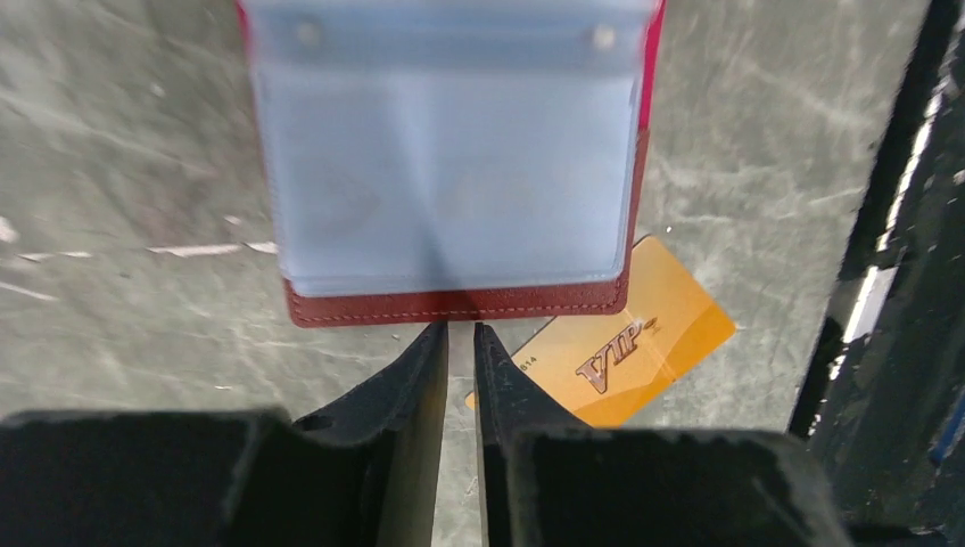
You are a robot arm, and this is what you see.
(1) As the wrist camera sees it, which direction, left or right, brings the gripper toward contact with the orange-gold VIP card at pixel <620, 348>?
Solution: right
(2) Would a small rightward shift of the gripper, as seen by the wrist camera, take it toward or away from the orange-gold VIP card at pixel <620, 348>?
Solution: toward
